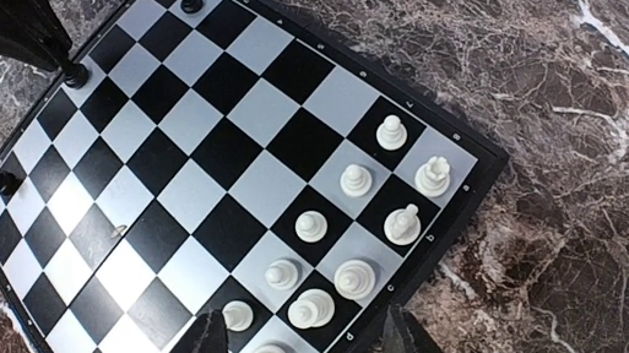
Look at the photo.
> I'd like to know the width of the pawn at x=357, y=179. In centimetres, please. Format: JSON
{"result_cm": 1.6}
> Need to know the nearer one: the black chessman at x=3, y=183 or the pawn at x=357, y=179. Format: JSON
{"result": "pawn"}
